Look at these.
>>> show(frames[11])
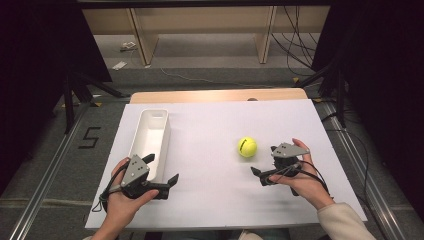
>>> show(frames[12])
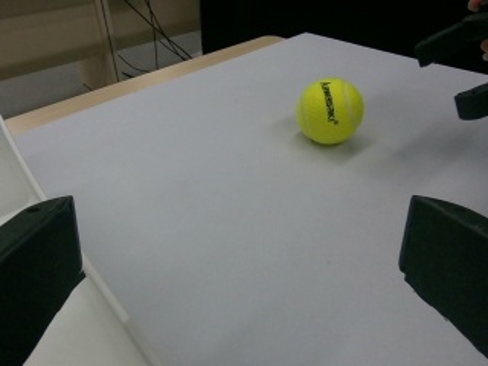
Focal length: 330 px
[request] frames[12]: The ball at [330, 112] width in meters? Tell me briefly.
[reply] Somewhere near 0.065 m.
